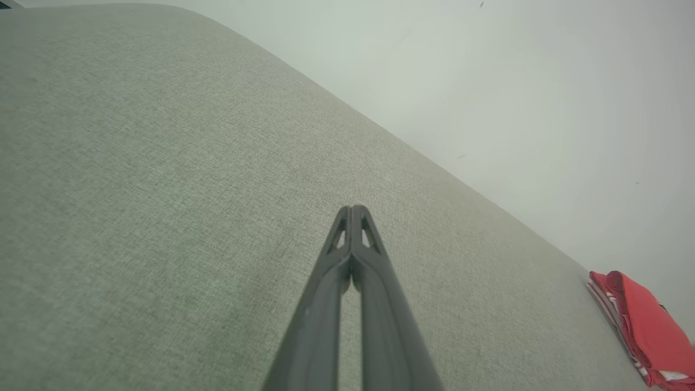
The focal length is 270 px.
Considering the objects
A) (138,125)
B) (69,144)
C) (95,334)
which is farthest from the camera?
(138,125)

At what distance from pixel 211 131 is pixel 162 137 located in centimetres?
3.6

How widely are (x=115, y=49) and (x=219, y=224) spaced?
20.5cm

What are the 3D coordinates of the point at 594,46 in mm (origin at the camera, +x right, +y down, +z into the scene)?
(449, -292, 444)

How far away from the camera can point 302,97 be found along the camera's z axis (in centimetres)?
32.8

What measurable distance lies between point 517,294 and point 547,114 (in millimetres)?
440

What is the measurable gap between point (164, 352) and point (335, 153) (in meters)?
0.211

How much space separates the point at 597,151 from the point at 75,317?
818 millimetres

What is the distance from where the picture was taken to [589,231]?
26.05 inches

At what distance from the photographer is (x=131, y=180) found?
0.495 feet

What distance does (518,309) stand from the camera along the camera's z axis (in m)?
0.264

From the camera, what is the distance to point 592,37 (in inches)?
17.21

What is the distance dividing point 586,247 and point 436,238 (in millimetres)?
713

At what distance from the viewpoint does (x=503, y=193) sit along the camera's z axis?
64.3 cm

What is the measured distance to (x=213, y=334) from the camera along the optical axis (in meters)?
0.128

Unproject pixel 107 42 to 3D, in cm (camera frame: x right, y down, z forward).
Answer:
(-21.7, -14.8, 22.0)

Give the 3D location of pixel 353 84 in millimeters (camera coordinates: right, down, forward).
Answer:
(12, -259, 549)

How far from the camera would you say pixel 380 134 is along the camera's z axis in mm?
386

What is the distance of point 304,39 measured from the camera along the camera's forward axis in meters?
0.510

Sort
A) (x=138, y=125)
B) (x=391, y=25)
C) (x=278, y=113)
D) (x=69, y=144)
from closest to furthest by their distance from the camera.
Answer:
(x=69, y=144)
(x=138, y=125)
(x=278, y=113)
(x=391, y=25)

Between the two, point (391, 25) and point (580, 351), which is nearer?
point (580, 351)

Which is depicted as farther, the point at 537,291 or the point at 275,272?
the point at 537,291

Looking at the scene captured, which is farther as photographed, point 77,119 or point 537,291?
point 537,291
